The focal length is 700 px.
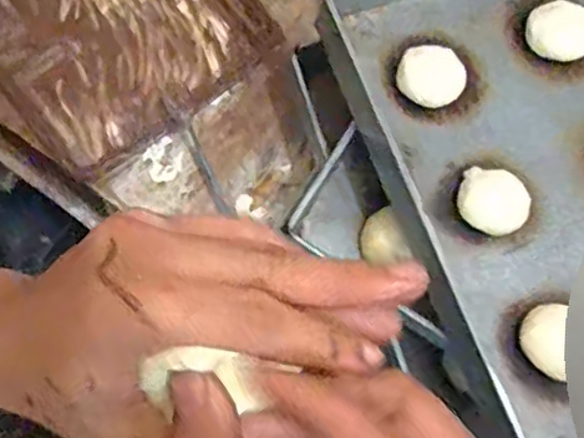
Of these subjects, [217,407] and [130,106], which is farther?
[130,106]

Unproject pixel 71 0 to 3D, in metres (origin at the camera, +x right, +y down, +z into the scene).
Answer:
(-0.265, -0.265, 0.796)

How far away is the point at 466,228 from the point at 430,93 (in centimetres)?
11.6

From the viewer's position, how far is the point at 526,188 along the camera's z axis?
1.987 ft

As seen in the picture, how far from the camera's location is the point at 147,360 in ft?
0.77

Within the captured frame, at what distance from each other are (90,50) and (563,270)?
53.3 cm

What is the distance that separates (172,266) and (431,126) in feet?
1.46

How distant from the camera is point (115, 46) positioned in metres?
0.79

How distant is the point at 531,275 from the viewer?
0.60 metres

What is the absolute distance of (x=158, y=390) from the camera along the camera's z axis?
238mm

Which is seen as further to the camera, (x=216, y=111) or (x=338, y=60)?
(x=216, y=111)

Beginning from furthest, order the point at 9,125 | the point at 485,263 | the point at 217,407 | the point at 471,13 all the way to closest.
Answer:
the point at 9,125, the point at 471,13, the point at 485,263, the point at 217,407

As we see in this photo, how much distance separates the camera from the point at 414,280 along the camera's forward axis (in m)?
0.25

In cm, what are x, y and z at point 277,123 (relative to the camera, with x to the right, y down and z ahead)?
(-1.9, -11.0, 80.7)

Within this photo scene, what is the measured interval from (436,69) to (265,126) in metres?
0.24

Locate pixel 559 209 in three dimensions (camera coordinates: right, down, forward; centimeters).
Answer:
(21.2, -1.0, 62.5)

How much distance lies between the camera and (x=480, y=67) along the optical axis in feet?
2.17

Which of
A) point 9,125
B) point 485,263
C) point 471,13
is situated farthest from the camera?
point 9,125

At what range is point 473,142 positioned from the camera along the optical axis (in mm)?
637

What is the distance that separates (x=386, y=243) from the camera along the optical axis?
636mm

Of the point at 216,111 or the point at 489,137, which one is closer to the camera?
the point at 489,137

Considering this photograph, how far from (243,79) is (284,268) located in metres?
0.59

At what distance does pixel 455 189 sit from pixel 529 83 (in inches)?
5.03
